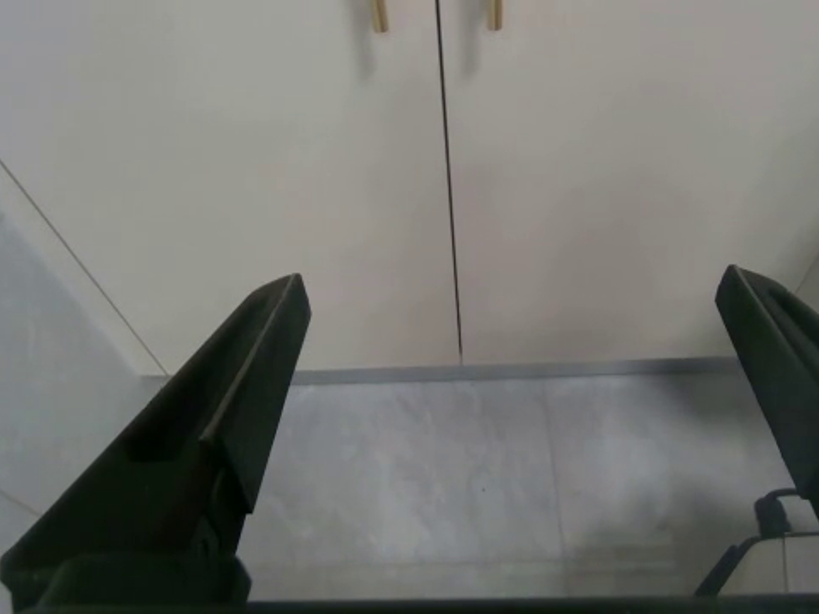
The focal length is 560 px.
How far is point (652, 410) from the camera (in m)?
0.810
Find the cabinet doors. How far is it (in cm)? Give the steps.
Position in the image: (442, 173)
Opposite edges: (23, 186), (446, 186)
Size in pixels = 446 - 23 = 423 px
Actual size: about 36.8 cm
Distance from the camera = focal length * actual size / size in pixels = 560 * 36.8 / 423 = 48.7 cm
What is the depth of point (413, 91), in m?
0.439
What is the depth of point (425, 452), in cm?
76.1
